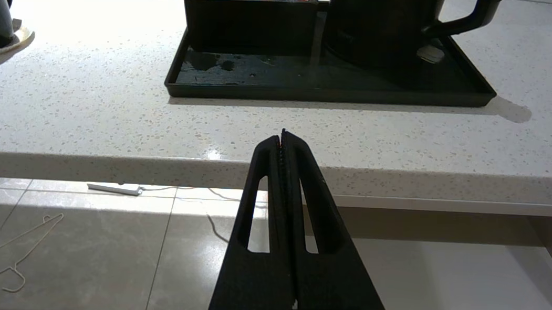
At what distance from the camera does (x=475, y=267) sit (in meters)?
0.579

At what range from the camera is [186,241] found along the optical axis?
3.658ft

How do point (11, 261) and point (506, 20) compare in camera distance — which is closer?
point (506, 20)

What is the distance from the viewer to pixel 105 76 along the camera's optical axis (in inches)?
14.44

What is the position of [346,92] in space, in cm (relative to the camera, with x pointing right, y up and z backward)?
(7.1, 6.4, -35.2)

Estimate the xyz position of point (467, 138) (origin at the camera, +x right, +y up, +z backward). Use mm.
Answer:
(178, 15, -327)

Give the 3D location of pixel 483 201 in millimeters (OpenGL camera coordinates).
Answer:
(191, -43, -323)

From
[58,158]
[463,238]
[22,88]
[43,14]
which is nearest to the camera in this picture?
[58,158]

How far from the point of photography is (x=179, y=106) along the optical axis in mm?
338

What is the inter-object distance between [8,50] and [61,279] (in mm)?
852

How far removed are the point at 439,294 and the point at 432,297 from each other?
1.5 cm

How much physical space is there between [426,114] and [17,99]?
425 mm

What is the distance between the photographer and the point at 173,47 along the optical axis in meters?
0.415

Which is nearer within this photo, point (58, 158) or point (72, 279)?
point (58, 158)

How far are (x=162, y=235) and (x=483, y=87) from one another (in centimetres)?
103.2

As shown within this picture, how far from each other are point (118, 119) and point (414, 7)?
32.8 cm

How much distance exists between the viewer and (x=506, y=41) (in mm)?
478

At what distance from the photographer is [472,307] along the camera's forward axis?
0.529 meters

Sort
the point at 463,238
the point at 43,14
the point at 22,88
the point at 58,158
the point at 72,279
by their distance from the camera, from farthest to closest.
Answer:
the point at 72,279 → the point at 463,238 → the point at 43,14 → the point at 22,88 → the point at 58,158

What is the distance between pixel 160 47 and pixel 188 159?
0.194m

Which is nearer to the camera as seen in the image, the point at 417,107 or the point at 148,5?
the point at 417,107

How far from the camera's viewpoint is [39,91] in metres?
0.344

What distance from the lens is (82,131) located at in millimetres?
308
